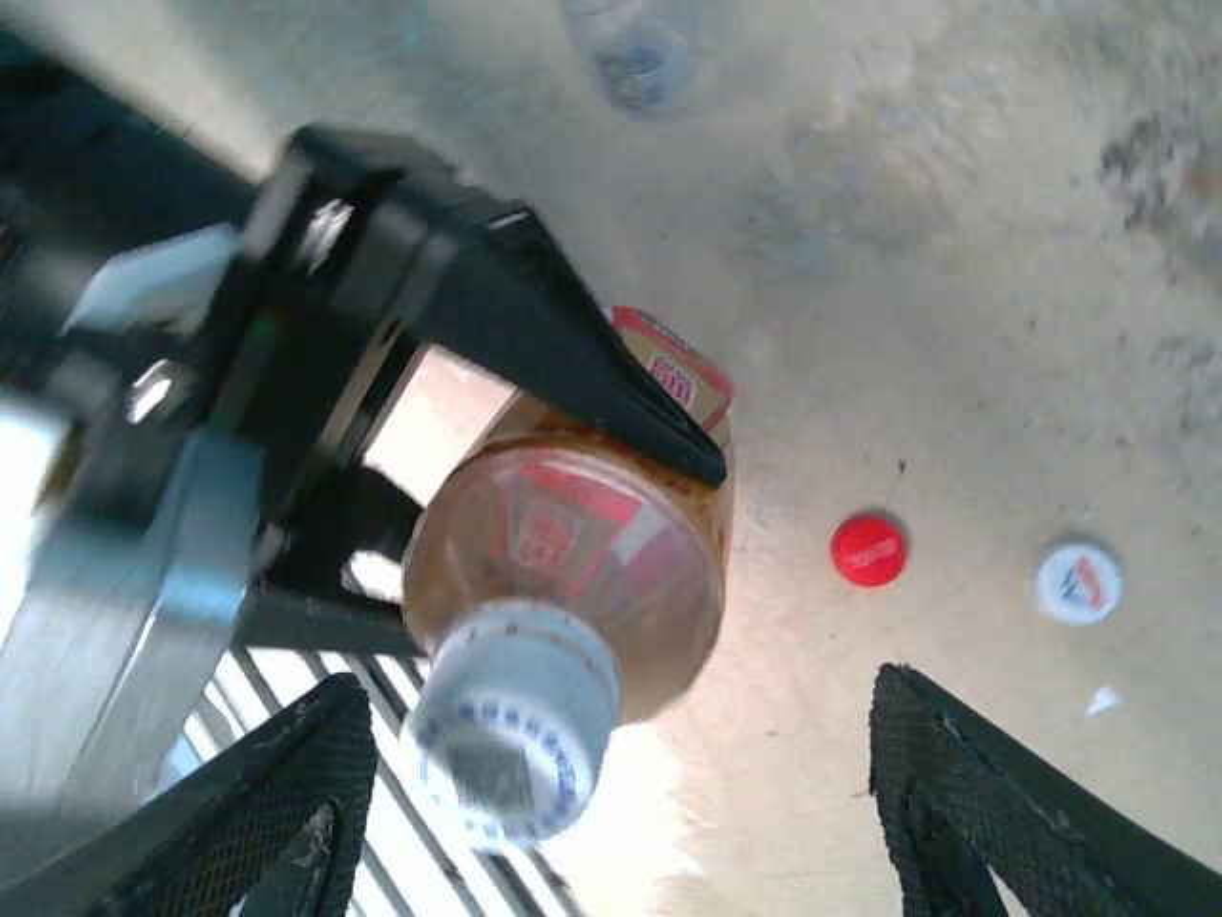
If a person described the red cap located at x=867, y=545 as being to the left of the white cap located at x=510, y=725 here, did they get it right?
no
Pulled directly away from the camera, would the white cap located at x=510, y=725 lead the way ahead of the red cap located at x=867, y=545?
no
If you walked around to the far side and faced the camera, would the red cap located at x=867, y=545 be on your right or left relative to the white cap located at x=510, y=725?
left
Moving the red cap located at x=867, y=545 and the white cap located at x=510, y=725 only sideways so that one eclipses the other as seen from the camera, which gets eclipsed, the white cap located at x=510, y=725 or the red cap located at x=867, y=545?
the red cap
